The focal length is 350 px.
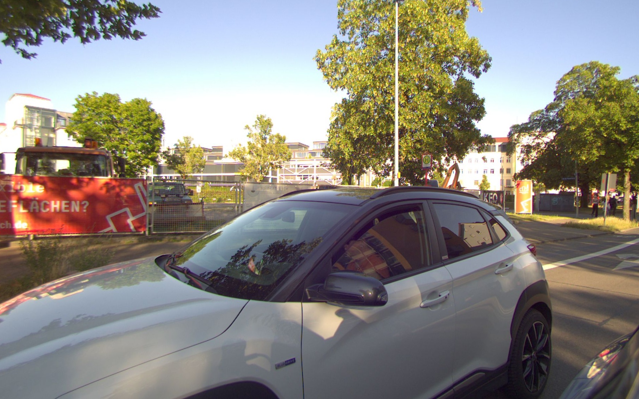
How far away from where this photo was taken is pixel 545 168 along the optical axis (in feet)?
129

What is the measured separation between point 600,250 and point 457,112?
27.9 ft

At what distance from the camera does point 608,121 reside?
1990 centimetres

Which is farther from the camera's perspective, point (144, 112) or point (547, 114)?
point (547, 114)

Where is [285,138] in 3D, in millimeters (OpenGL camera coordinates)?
(-3176, 5520, -32393)

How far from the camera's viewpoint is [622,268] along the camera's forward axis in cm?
773

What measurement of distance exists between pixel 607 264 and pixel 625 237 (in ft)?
27.9

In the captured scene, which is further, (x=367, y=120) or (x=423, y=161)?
(x=367, y=120)

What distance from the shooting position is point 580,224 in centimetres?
1880

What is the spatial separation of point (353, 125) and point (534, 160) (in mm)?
32377

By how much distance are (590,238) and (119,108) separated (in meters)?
30.0

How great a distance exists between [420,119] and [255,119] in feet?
65.6

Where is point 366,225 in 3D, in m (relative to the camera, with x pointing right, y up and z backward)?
(0.45, -0.24, -3.34)

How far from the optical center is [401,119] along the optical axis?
47.6ft

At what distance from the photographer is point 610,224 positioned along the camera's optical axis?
18.3m

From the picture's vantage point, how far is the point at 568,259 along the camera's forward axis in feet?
29.3

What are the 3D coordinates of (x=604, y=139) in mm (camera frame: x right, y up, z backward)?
(18453, 3737, -22641)

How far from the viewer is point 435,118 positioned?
15562 mm

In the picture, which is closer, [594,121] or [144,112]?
[594,121]

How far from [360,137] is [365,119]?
133 inches

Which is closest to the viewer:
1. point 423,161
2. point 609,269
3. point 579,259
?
point 609,269

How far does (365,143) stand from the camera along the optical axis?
18329 mm

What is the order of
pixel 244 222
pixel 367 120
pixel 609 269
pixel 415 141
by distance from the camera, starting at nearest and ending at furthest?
pixel 244 222 < pixel 609 269 < pixel 367 120 < pixel 415 141
